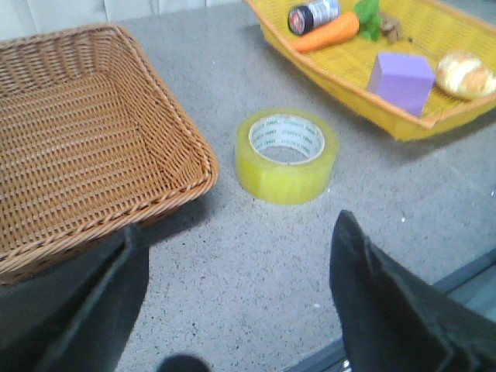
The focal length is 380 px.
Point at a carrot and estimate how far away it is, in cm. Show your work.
Pixel: (343, 27)
Edge pixels: (322, 25), (332, 44)
Size in the image = √((332 − 322)² + (44 − 25)²) = 21 px
True size ≈ 3.3 cm
Distance = focal length × true size / size in the image = 380 × 3.3 / 21 = 59.7 cm
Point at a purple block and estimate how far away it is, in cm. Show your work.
Pixel: (401, 77)
Edge pixels: (374, 67), (430, 90)
Size in the image = √((430 − 374)² + (90 − 67)²) = 61 px
True size ≈ 7.1 cm
Distance = focal length × true size / size in the image = 380 × 7.1 / 61 = 44.2 cm
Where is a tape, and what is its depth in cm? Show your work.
Pixel: (281, 182)
Edge pixels: (235, 150), (333, 162)
Size in the image = √((333 − 235)² + (162 − 150)²) = 99 px
True size ≈ 10.1 cm
Distance = focal length × true size / size in the image = 380 × 10.1 / 99 = 38.8 cm
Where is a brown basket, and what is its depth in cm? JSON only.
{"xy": [102, 151], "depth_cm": 42.9}
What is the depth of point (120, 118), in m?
0.473
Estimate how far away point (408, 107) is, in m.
0.471
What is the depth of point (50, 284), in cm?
7.7
